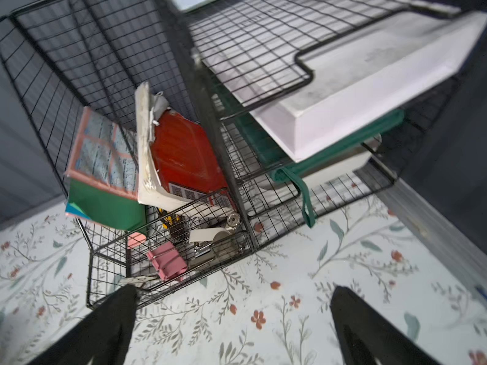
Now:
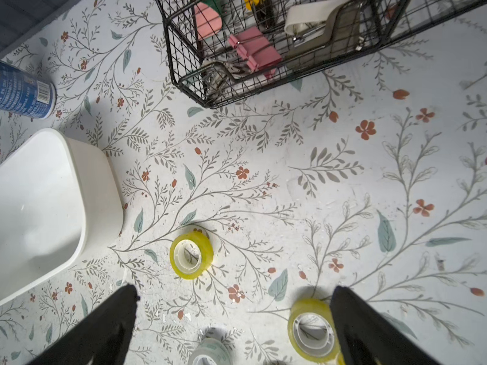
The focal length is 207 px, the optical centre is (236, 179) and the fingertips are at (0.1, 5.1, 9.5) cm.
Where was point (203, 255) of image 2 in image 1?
out of view
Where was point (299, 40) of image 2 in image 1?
[198, 252]
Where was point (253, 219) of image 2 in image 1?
out of view
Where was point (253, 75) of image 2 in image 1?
[165, 282]
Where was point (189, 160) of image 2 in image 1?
out of view
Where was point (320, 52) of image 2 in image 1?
[212, 262]
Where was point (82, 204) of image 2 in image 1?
out of view
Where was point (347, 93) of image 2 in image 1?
[240, 286]
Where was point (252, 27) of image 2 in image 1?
[166, 242]
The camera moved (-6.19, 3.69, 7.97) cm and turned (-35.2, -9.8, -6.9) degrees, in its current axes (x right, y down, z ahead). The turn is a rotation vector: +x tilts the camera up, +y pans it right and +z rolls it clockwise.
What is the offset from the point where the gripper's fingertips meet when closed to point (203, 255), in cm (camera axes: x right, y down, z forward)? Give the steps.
Same point in image 1: out of view, so can't triangulate
Depth ≈ 23.1 cm
Right of the camera ≈ -3.7 cm
Down from the camera ≈ 8.0 cm
From the fingertips = (right, down, depth) − fingertips = (-3.7, 8.0, 23.1) − (0.1, 5.1, 9.5) = (-3.8, 2.9, 13.6) cm
Between the fingers? no
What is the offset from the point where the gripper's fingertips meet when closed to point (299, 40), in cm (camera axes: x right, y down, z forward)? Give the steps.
Same point in image 1: (198, 252)
Lens distortion: small, but non-square pixels can throw off triangulation
Depth ≈ 19.9 cm
Right of the camera ≈ 6.0 cm
Down from the camera ≈ -12.5 cm
From the fingertips = (right, down, depth) − fingertips = (6.0, -12.5, 19.9) − (0.1, 5.1, 9.5) = (5.9, -17.6, 10.4) cm
Between the fingers? no
